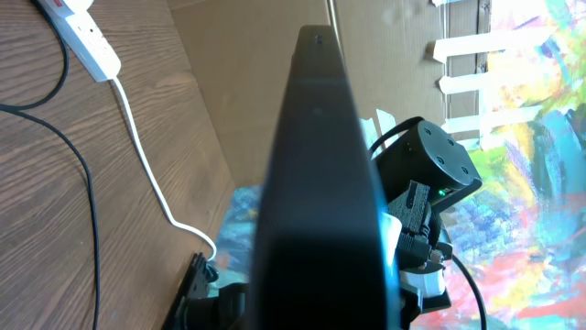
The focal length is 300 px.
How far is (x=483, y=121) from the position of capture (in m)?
0.968

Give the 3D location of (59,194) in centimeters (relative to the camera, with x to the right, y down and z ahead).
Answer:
(-30.3, 3.8, 38.0)

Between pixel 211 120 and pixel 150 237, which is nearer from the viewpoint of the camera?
pixel 150 237

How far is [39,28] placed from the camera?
0.401 metres

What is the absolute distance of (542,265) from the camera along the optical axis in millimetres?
1206

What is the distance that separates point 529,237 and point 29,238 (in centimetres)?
149.5

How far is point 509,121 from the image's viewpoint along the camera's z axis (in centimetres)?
96.8

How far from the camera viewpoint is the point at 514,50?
87.3 cm

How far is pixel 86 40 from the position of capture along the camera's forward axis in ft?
1.462

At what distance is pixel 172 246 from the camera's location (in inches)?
23.92

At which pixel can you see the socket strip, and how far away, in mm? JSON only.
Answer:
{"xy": [87, 41], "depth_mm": 447}

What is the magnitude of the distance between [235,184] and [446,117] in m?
0.741

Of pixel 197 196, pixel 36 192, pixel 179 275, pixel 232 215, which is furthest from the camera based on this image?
pixel 232 215

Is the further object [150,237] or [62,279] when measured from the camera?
[150,237]

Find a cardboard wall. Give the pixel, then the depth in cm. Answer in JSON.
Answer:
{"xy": [239, 82], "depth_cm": 89.9}

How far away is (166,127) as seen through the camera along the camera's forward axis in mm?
673

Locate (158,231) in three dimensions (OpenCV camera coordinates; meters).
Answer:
(-0.261, 0.127, 0.572)

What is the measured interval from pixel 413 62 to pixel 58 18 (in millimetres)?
839

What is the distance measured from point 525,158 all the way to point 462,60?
43.9cm

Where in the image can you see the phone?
[320, 174]
